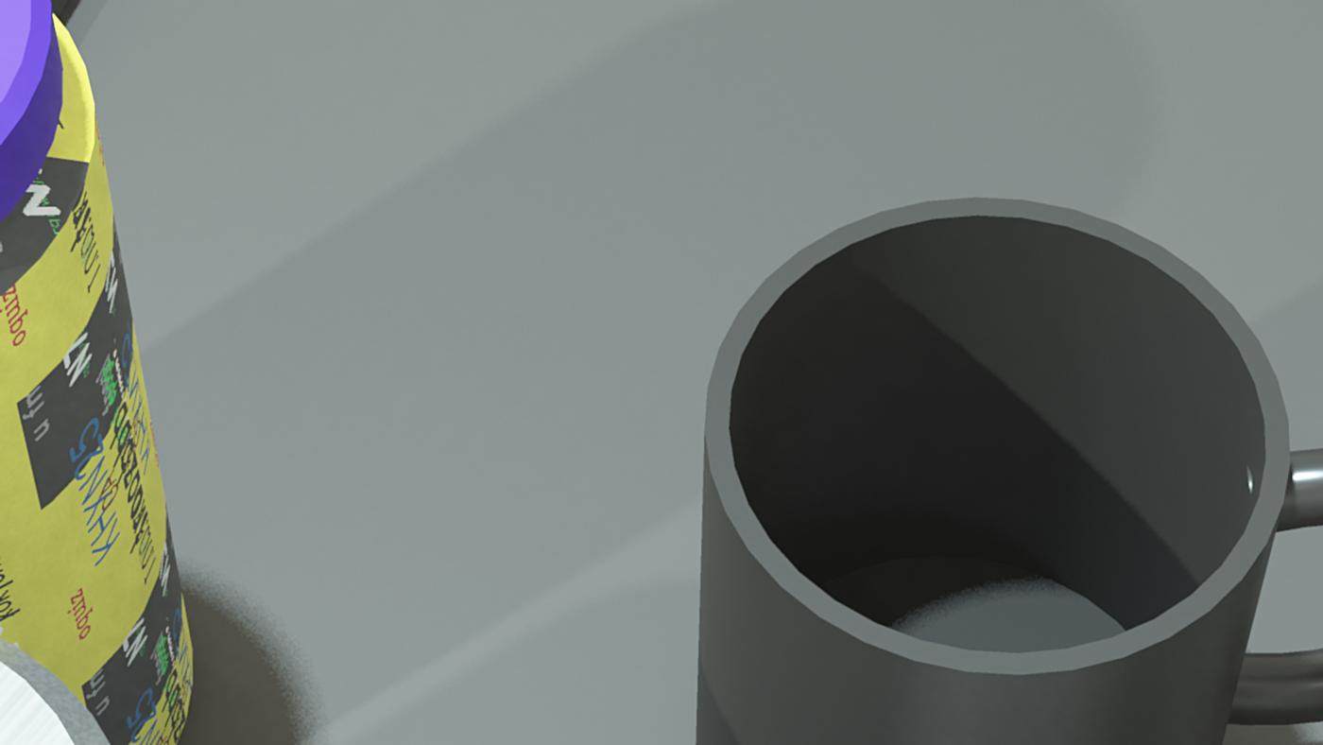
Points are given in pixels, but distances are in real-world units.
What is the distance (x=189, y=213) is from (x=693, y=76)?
8.5 centimetres

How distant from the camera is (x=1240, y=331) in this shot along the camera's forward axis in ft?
1.527

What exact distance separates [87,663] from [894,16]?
0.198 meters

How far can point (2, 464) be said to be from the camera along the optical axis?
0.435m

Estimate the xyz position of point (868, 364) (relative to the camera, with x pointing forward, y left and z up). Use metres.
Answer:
(0.498, -0.028, 0.001)

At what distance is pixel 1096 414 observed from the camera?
1.649ft

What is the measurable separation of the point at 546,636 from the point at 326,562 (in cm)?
3.5

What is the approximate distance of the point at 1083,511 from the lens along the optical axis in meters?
0.521

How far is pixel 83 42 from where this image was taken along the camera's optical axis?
60.4cm

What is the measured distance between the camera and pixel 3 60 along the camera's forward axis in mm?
409

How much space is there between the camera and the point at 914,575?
0.539 meters

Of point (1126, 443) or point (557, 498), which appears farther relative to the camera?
point (557, 498)

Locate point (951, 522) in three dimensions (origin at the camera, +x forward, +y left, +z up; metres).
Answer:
(0.533, -0.042, -0.022)

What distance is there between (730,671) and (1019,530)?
0.074 m

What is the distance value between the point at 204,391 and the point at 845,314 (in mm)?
122

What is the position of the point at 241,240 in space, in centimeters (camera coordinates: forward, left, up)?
(58.0, 6.6, 2.1)

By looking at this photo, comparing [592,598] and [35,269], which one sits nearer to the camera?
[35,269]

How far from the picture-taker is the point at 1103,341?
1.608ft

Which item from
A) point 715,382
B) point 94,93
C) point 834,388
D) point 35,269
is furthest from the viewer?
point 94,93

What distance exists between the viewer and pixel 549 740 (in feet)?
1.727

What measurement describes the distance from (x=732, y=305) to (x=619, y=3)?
0.065 meters

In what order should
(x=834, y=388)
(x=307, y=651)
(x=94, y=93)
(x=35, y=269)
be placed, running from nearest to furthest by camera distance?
(x=35, y=269) < (x=834, y=388) < (x=307, y=651) < (x=94, y=93)

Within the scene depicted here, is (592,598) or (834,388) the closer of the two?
(834,388)
